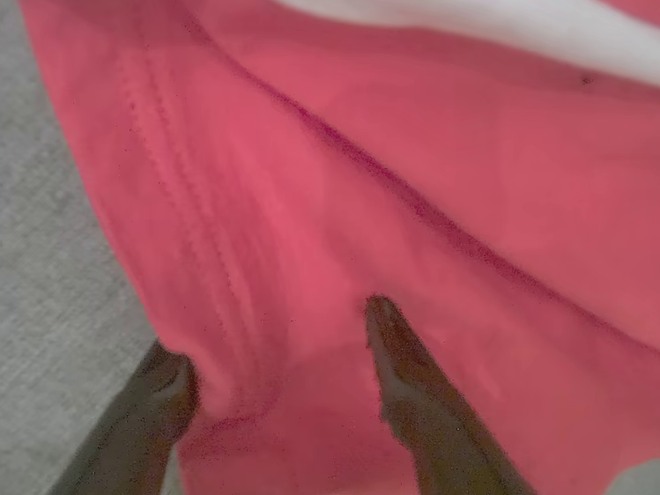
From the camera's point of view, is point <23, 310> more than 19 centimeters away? no
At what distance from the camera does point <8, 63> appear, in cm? roughly 7.4 centimeters
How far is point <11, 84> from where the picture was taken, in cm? roughly 7.4 centimeters
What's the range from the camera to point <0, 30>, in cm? roughly 7.2 centimeters
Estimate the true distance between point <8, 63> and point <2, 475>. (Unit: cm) roughly 8.5 centimeters
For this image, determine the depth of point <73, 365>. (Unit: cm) roughly 8.5 centimeters
